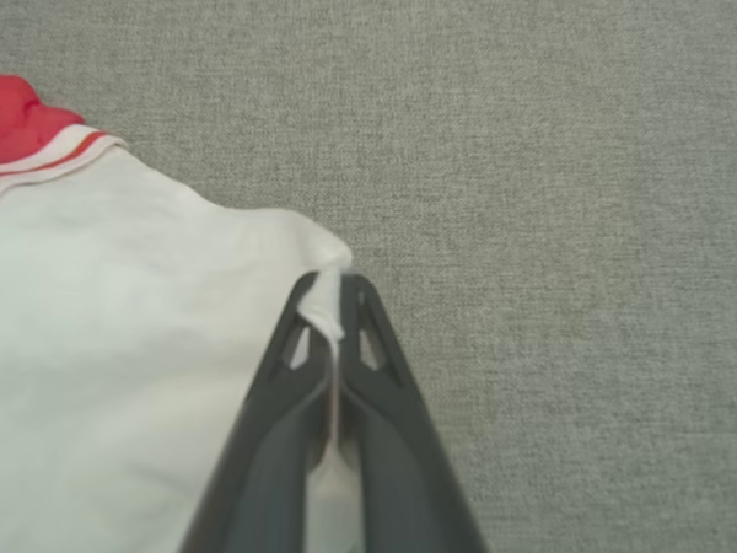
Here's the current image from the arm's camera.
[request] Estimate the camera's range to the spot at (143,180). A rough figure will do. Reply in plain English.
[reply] Depth: 16cm.
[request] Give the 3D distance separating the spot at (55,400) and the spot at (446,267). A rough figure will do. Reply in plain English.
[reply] My estimate is 10cm.
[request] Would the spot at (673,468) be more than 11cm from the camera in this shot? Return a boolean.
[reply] True
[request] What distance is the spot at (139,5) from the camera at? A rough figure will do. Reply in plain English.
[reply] It's roughly 19cm from the lens.
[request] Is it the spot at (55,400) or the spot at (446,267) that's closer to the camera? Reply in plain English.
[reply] It looks like the spot at (55,400) is nearer.
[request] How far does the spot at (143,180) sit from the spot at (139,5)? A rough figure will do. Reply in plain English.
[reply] Roughly 7cm in a straight line.
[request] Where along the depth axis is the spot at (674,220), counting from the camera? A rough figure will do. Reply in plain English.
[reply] About 18cm from the camera.
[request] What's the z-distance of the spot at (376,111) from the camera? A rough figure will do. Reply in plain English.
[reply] 18cm, roughly.
